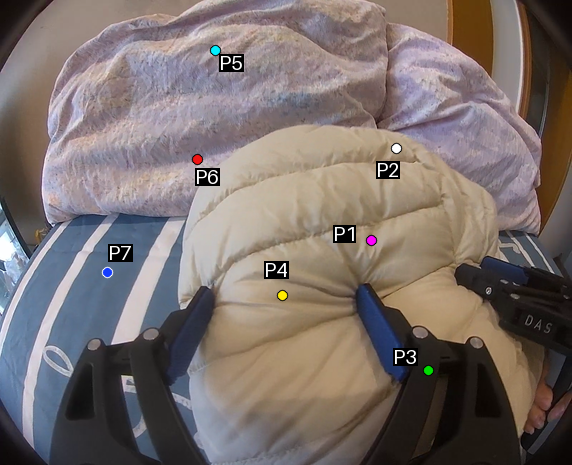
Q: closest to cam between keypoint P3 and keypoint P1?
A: Keypoint P3.
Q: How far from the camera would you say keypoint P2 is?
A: ~5.8 inches.
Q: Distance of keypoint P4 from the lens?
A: ~3.8 inches.
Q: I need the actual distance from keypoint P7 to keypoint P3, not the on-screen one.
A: ~11.3 inches.
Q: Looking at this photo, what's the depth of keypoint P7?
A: ~7.5 inches.
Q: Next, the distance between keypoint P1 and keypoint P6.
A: ~9.1 inches.
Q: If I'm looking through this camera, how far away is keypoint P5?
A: ~7.3 inches.
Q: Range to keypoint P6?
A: ~9.9 inches.
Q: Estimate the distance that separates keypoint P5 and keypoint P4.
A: ~10.8 inches.
